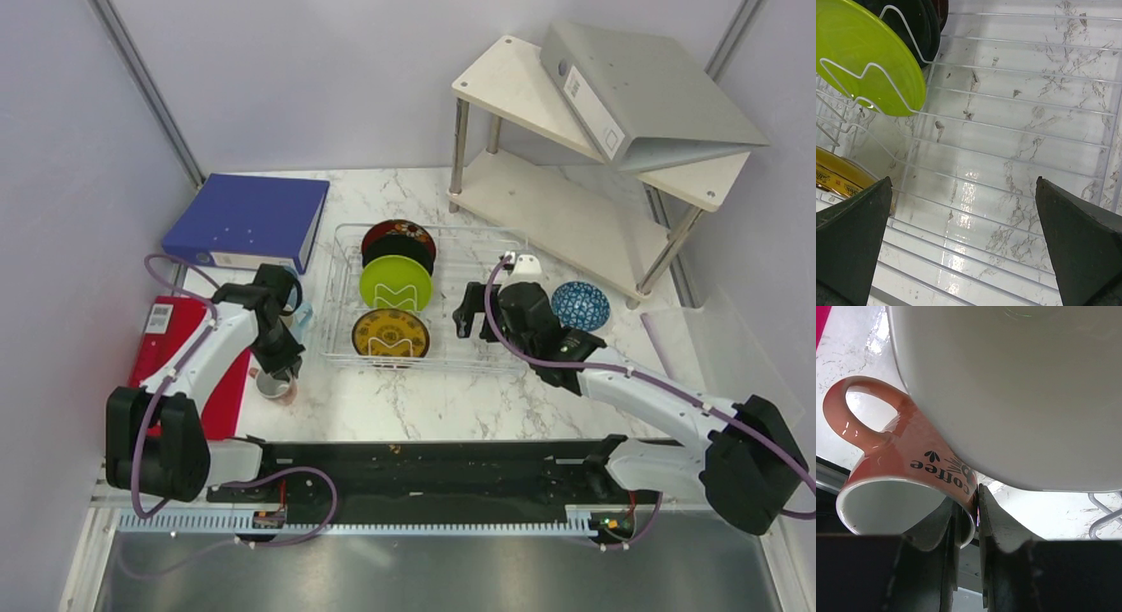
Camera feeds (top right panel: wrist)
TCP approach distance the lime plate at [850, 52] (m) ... 0.152
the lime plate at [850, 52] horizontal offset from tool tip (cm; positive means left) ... 10.9
